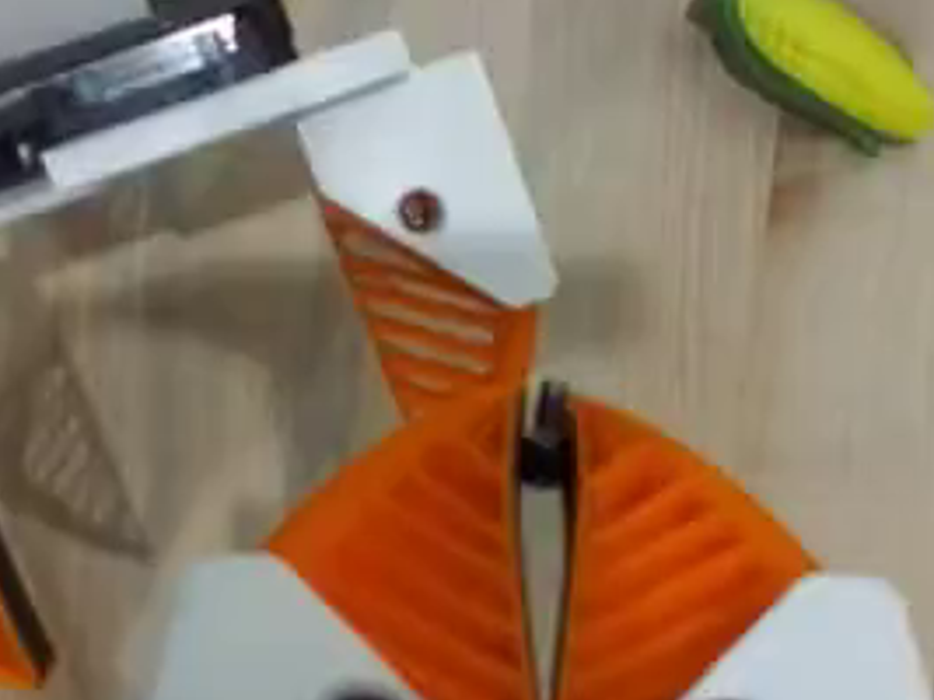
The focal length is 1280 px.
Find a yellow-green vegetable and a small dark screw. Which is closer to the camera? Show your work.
Yellow-green vegetable: at (799, 50), depth ~ 41.9 cm
Small dark screw: at (418, 208), depth ~ 26.7 cm
Comparison: 26.7 < 41.9
Closer: small dark screw
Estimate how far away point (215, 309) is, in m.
0.43
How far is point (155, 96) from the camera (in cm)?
24.0
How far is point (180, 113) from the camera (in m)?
0.24
